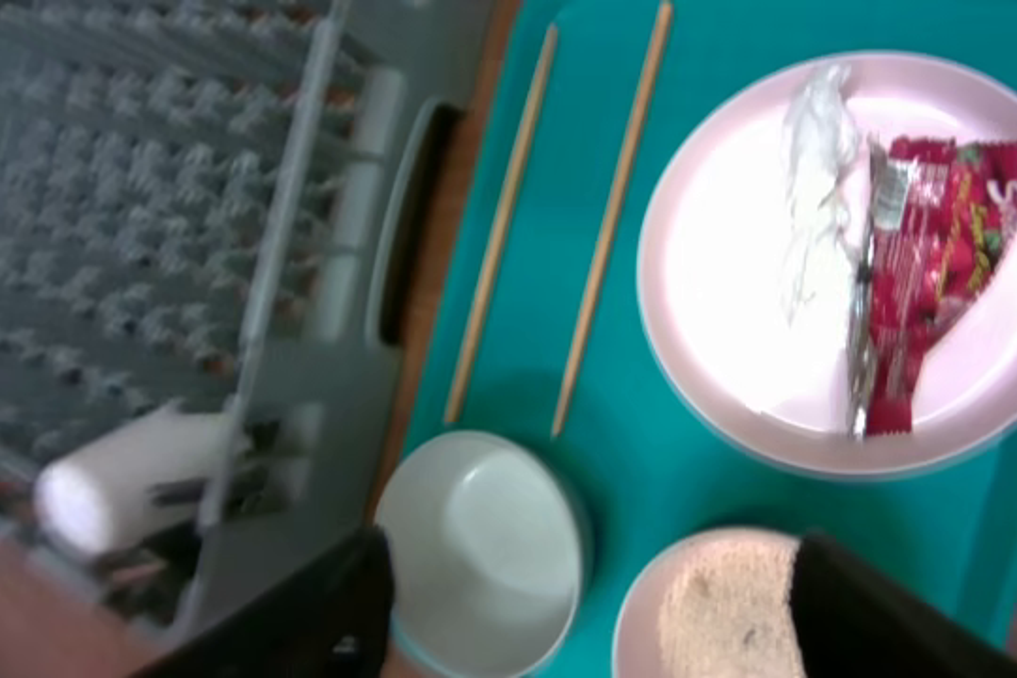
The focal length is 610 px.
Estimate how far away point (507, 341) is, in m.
0.36
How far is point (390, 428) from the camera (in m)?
0.39
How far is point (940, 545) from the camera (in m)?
0.27
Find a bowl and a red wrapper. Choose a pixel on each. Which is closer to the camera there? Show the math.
Bowl: at (756, 373), depth ~ 29.5 cm
Red wrapper: at (944, 213), depth ~ 25.3 cm
Compare the depths: 25.3 < 29.5
Answer: red wrapper
